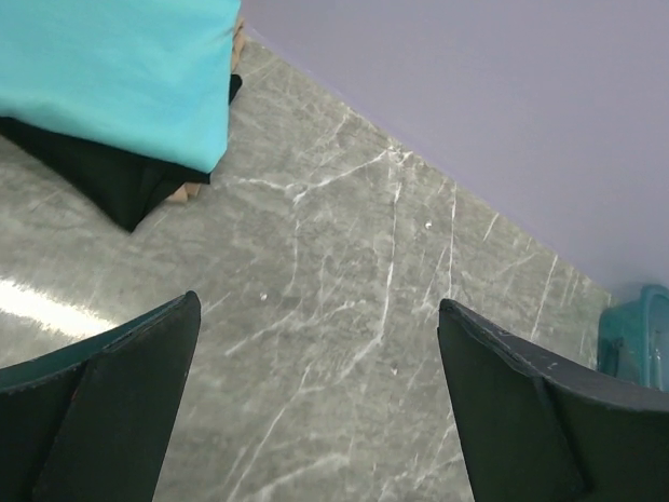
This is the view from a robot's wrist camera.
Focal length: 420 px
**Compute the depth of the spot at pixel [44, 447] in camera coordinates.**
Approx. 7.1 centimeters.

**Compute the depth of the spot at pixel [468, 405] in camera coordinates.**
Approx. 11.5 centimeters.

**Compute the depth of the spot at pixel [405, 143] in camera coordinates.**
Approx. 57.6 centimeters.

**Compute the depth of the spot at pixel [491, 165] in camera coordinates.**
Approx. 57.1 centimeters.

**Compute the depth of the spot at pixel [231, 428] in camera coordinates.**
Approx. 37.6 centimeters.

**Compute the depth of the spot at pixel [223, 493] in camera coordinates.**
Approx. 36.0 centimeters.

